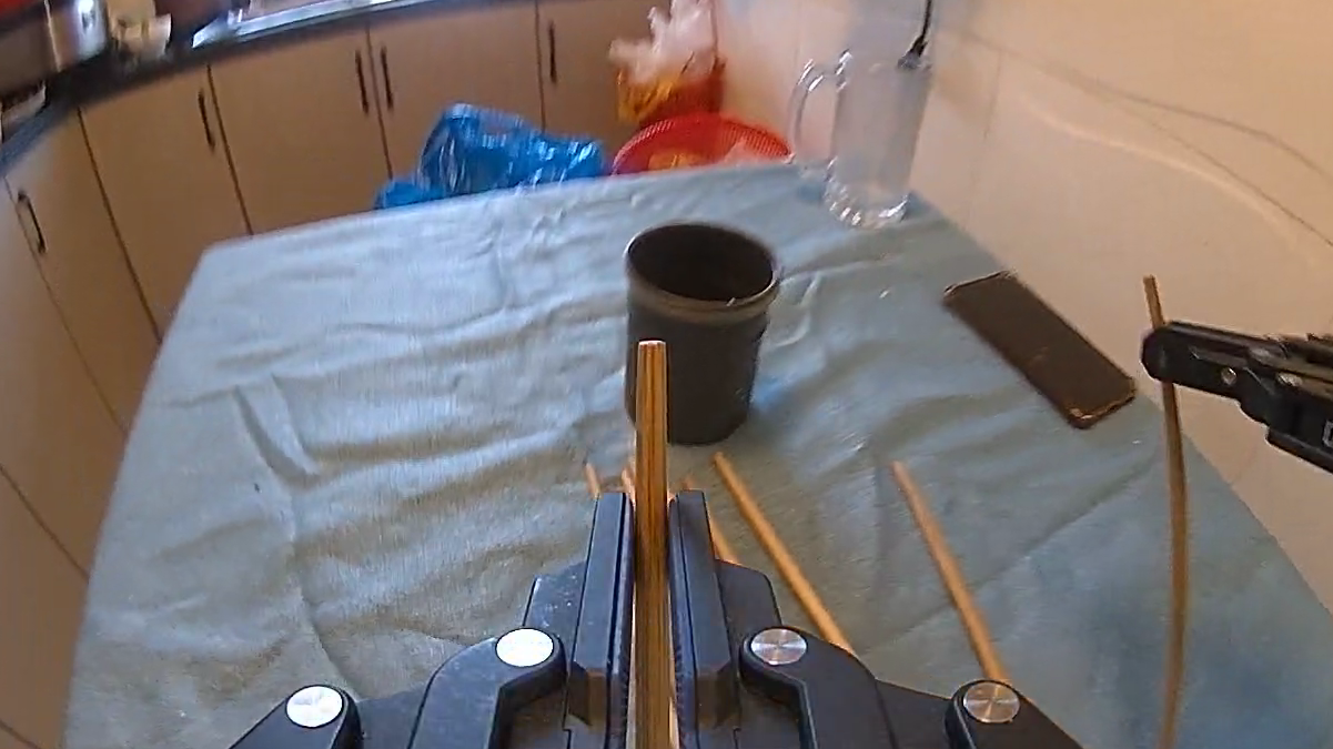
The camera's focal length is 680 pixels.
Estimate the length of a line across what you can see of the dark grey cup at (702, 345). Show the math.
True size ≈ 12.5 cm
Endpoints: (701, 222), (703, 445)
Apparent size = √((703 - 701)² + (445 - 222)²) = 223 px
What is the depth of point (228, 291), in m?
0.499
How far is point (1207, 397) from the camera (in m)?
0.466
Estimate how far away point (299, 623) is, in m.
0.276
